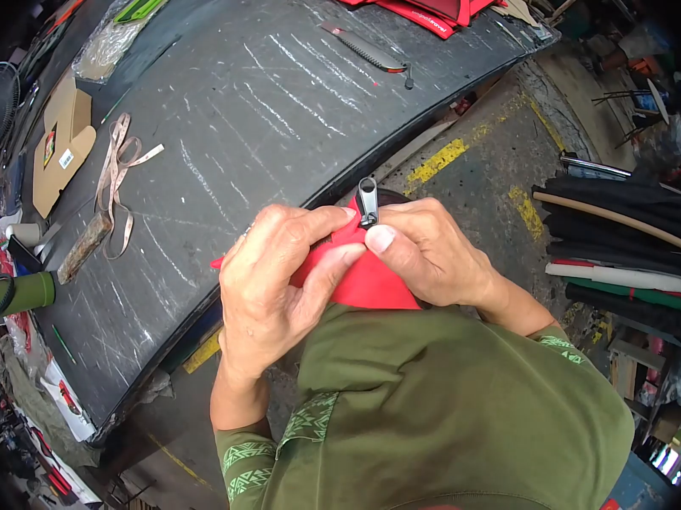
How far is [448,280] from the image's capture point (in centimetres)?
17.8

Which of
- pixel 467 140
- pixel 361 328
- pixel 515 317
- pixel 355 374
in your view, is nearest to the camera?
pixel 515 317

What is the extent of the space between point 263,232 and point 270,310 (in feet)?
0.151

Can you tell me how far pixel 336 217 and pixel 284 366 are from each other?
20.32 inches

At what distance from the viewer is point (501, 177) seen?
4.034 ft

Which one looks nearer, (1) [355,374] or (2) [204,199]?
(1) [355,374]

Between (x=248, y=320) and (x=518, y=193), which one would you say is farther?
(x=518, y=193)

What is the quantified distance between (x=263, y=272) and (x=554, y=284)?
1.830m

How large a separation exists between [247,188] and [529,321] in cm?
42.9

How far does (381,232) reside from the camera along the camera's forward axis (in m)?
0.166

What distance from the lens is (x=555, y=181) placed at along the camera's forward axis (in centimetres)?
121.3

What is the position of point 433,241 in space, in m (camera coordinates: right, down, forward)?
(0.065, -0.010, 0.175)

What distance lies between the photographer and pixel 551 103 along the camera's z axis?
41.73 inches

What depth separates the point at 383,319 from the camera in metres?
0.346

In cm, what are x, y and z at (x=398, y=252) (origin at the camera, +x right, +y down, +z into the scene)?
(3.6, -0.2, 16.0)

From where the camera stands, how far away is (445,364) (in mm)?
241

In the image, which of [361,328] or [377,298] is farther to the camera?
[361,328]

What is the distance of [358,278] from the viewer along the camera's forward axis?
26.9 centimetres

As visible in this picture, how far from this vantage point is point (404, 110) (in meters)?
0.352

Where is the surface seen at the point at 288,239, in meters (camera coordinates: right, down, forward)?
(-0.028, -0.008, 0.140)

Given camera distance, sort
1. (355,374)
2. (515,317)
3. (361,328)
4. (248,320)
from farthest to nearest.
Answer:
1. (361,328)
2. (355,374)
3. (515,317)
4. (248,320)

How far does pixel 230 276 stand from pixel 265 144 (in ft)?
0.912

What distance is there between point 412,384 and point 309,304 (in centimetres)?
15.2
